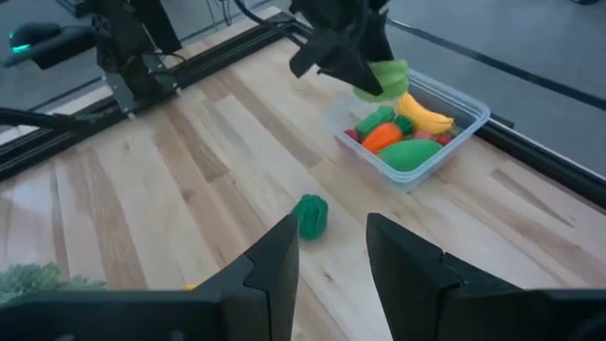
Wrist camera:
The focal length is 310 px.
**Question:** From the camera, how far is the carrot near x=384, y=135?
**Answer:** 0.434 m

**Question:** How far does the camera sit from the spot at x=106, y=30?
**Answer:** 0.523 m

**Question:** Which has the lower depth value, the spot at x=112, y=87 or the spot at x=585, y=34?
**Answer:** the spot at x=112, y=87

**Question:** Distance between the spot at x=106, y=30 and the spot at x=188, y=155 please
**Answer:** 0.256 m

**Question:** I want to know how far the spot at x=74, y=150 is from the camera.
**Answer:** 0.599 m

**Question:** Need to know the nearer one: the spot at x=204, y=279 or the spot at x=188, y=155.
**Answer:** the spot at x=204, y=279

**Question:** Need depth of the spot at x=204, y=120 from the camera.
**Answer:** 0.586 m

